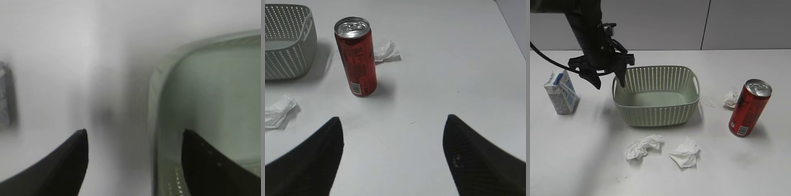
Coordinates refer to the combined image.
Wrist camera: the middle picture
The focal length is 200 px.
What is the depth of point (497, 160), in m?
0.075
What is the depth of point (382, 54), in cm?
44.2
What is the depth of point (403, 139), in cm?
34.1
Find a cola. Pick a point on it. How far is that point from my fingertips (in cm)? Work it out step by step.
Where the fingertips would meet: at (394, 132), depth ≈ 12.1 cm
Cola: at (357, 56), depth ≈ 31.4 cm
Ahead = object depth - fingertip depth = 31.4 - 12.1 = 19.3 cm
Right of the fingertips ≈ -6.1 cm
Down from the fingertips ≈ -7.9 cm
Straight-line distance = √(ahead² + right² + down²) = √(19.3² + (-6.1)² + (-7.9)²) = 21.7 cm
